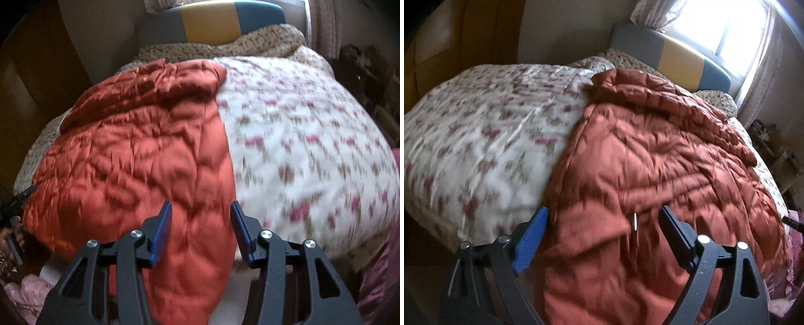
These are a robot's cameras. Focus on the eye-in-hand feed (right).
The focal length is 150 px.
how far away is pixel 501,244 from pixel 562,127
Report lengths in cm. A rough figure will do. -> 19 centimetres
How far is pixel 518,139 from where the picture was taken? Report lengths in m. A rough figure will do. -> 0.18 metres
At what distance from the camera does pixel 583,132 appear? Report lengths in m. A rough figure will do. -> 0.18 metres
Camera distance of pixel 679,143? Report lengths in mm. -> 204 millimetres
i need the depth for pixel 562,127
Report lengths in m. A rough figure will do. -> 0.22 metres
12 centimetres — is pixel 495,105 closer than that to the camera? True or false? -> false
